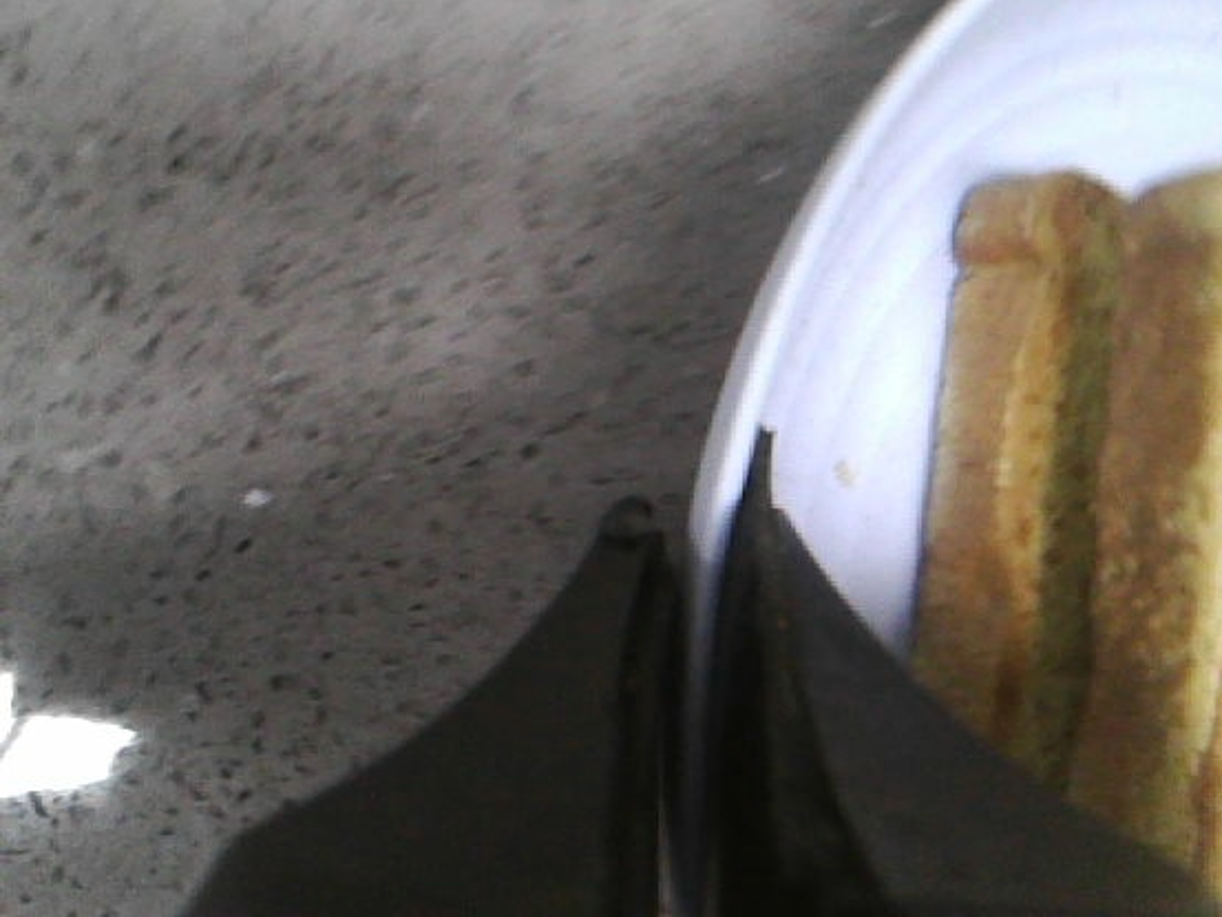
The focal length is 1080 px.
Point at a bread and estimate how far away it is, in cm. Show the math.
Position in the image: (1004, 635)
Opposite edges: (934, 470), (1092, 482)
Apparent size = √((1092 - 934)² + (482 - 470)²) = 158 px
Physical size ≈ 2.4 cm
Distance from the camera = focal length · physical size / apparent size = 1080 · 2.4 / 158 = 16.4 cm
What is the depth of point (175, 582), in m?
0.156
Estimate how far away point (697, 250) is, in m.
0.183
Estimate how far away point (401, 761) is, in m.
0.070
